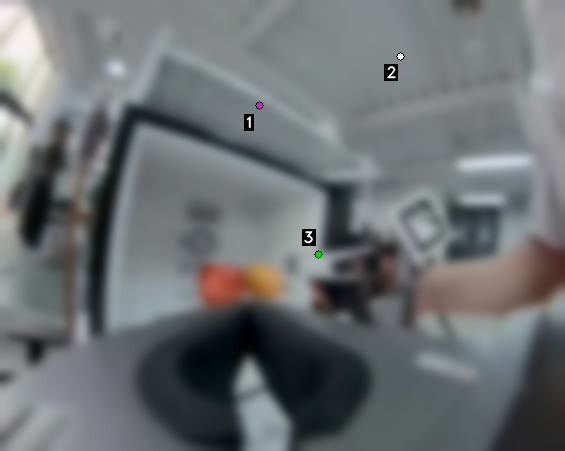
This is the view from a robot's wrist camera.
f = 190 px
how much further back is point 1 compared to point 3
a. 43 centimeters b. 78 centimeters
b.
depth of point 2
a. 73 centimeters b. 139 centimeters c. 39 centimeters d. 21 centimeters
b.
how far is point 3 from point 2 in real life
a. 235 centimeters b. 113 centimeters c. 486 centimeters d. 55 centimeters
a.
